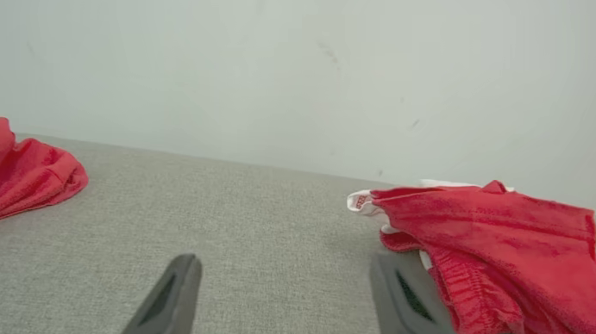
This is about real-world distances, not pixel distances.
What's the length of the vector from the spot at pixel (323, 320) to the spot at pixel (464, 34)?
539 mm.
Is the spot at pixel (253, 179) in front of the spot at pixel (9, 28), as seen from the camera?
Yes.
In three-dimensional space, how far apart are the spot at pixel (289, 325) and the spot at pixel (586, 127)?
701 mm.
Estimate how far from the lens the spot at pixel (289, 325) is.
223 mm.
Quick sanity check: the spot at pixel (586, 127) more than 290 mm out from the camera?
Yes.
Camera distance of the spot at pixel (464, 34)?
640 mm.
